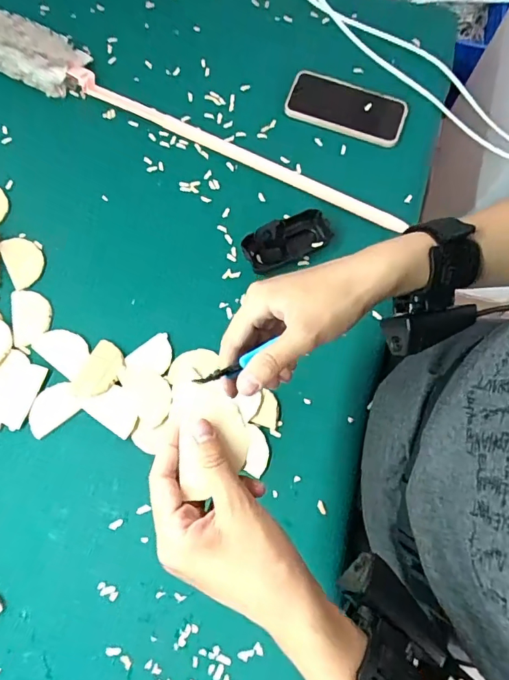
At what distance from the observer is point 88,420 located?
48.5 centimetres

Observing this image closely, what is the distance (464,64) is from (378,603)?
142.3cm

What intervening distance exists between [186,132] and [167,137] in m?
0.03

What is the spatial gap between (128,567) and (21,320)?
0.983 feet

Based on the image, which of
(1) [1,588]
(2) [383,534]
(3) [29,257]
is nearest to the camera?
(2) [383,534]

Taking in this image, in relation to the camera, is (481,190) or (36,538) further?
(481,190)

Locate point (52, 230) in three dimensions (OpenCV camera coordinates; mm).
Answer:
(-255, -138, 563)

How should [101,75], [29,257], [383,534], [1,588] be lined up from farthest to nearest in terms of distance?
[101,75]
[29,257]
[1,588]
[383,534]

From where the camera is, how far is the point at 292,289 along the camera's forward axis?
0.30m

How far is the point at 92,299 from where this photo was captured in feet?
1.76

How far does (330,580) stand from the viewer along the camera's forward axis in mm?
438

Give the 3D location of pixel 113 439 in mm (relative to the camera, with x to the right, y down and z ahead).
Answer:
(-153, 108, 485)

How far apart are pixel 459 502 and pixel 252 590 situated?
0.13 meters

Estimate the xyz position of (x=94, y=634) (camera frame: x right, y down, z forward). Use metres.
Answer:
(-0.156, 0.287, 0.435)

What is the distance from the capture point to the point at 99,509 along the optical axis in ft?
1.54

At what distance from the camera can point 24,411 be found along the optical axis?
0.49m

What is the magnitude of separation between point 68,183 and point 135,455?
36.4cm

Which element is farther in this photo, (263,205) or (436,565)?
(263,205)

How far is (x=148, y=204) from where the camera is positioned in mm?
581

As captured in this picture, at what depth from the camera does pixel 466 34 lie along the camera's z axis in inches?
55.39

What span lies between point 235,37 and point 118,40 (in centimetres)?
17.0

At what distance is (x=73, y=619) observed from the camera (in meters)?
0.44

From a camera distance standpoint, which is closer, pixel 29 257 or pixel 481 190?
pixel 29 257
